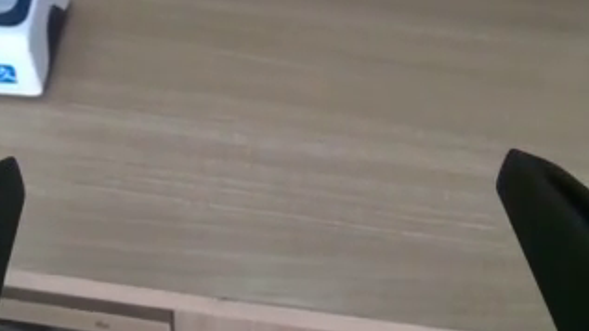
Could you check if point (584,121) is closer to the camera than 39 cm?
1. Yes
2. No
2.
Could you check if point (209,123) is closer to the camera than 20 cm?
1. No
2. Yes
1.
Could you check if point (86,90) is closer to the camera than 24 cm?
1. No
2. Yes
1.
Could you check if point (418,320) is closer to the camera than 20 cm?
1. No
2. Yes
1.
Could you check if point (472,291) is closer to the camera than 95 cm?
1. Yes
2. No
1.
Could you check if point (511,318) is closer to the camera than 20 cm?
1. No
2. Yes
1.
